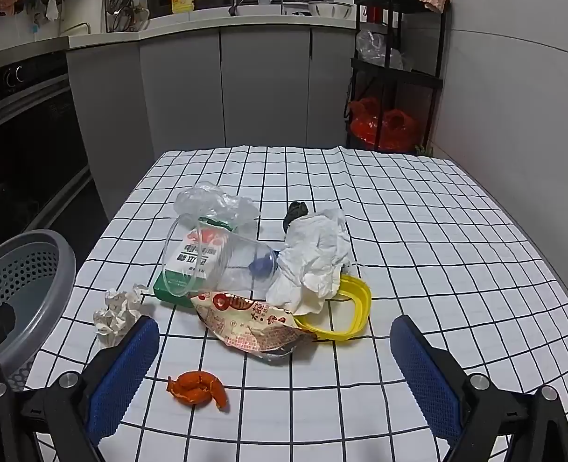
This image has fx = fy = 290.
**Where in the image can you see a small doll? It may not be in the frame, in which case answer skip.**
skip

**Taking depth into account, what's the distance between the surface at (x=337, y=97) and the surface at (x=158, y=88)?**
About 29.9 inches

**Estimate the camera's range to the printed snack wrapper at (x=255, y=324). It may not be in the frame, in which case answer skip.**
About 9.7 inches

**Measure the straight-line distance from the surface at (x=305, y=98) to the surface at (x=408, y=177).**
About 29.6 inches

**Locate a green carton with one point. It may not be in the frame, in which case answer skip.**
(x=185, y=273)

